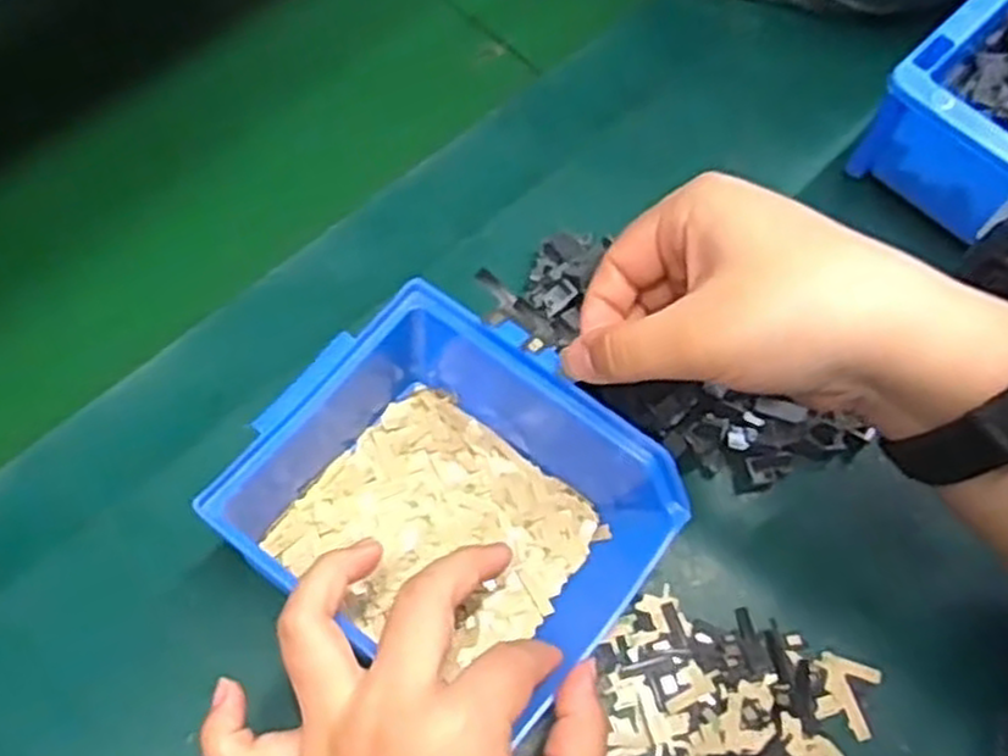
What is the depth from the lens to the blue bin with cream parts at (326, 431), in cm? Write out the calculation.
Opposite edges: (290, 387), (610, 631)
Real size parallel to the image plane: about 15.0 cm
Size in the image = sqrt((610 - 290)^2 + (631 - 387)^2) = 402 px
Focal length: about 910 px
Depth = focal length * real size / size in the image = 910 * 15.0 / 402 = 34.0 cm
